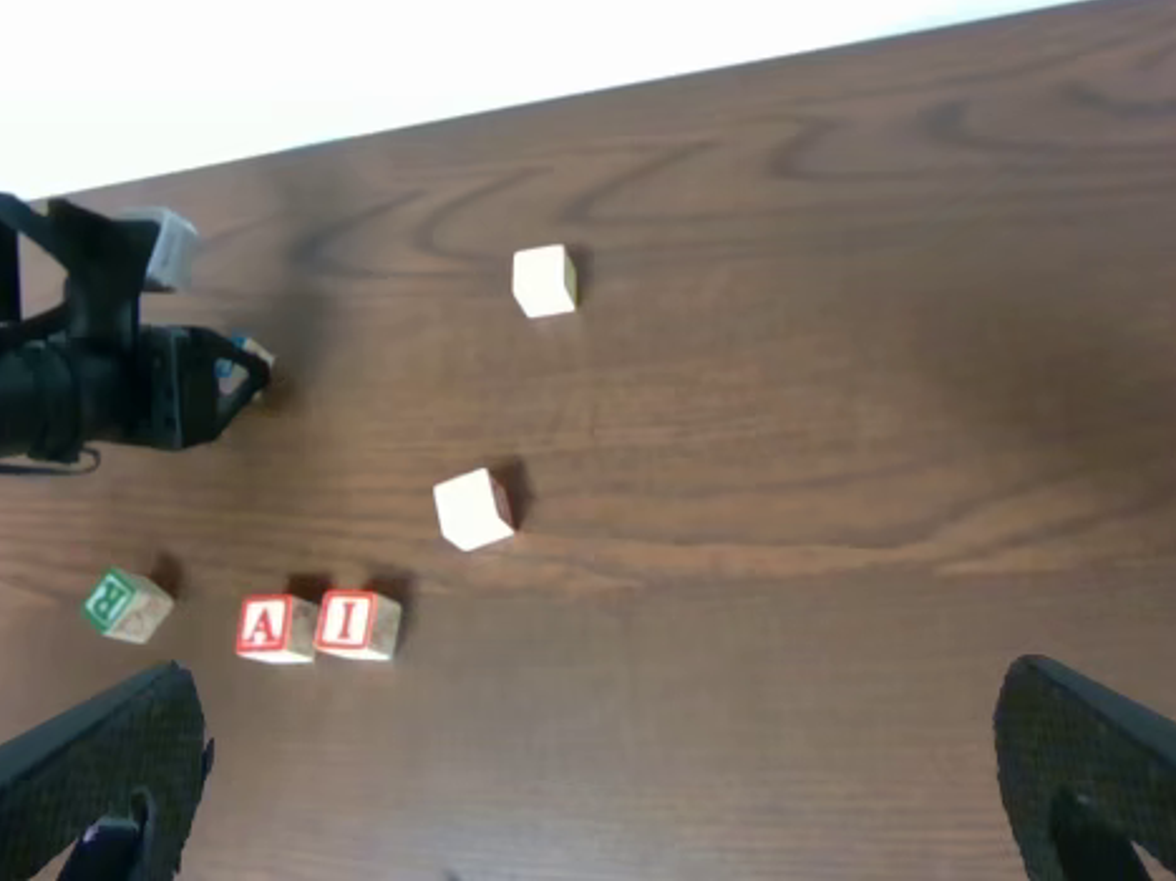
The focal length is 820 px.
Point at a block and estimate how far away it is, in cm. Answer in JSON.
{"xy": [278, 615], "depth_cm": 43.1}
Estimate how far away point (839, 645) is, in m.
0.38
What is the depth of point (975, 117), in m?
0.48
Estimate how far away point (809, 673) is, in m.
0.38
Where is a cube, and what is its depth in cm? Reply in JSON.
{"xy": [474, 507], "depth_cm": 42.7}
